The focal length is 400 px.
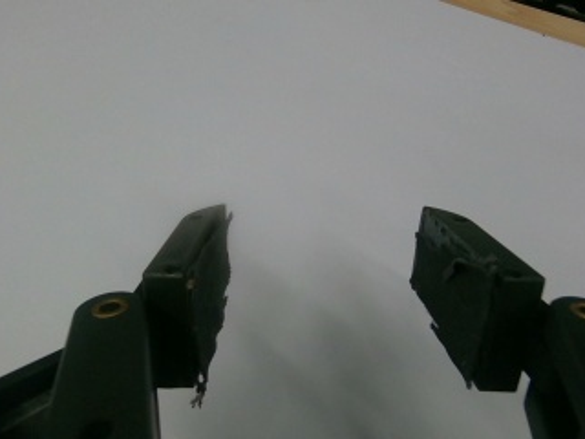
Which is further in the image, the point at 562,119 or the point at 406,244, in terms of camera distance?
the point at 562,119

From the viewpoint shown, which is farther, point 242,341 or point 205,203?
point 205,203

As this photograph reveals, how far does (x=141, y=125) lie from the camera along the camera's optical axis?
21.8cm

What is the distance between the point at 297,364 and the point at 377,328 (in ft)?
0.11

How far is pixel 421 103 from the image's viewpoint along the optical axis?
24.6cm

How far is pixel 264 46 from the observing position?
27.5 cm

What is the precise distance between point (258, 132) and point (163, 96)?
0.213 ft

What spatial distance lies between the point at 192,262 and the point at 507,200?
0.18 m

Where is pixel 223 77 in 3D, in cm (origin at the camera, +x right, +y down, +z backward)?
(-4.3, -8.9, -24.9)

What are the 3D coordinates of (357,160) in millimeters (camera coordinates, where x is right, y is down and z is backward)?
(34, -31, -212)

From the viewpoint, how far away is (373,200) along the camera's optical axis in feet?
0.64

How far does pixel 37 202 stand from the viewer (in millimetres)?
181

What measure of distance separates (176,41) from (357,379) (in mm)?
246

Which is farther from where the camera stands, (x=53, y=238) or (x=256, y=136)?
(x=256, y=136)

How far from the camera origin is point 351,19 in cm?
30.7

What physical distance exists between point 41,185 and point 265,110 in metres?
0.12

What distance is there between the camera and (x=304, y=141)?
0.22m

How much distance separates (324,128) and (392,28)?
0.13 m

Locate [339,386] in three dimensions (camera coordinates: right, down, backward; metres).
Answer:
(0.017, 0.060, -0.142)

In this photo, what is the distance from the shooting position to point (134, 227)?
0.18 m

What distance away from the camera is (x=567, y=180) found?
8.38 inches

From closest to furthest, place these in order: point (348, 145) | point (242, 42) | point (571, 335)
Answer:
point (571, 335), point (348, 145), point (242, 42)

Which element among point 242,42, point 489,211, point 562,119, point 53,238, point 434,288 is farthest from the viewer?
point 242,42
